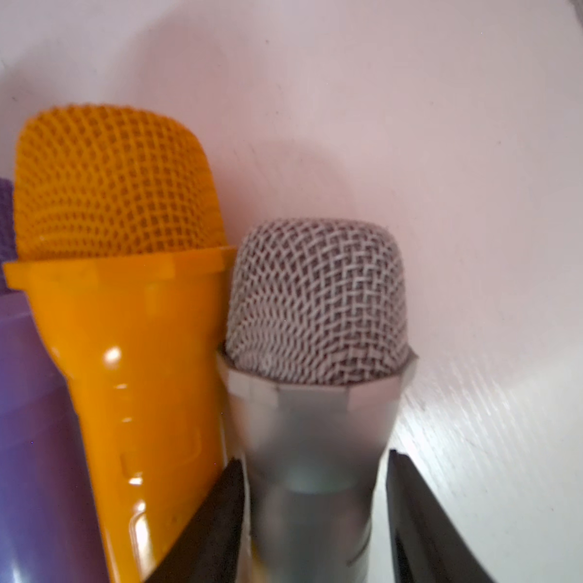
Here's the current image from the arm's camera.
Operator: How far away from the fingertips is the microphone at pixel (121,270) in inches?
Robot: 2.9 in
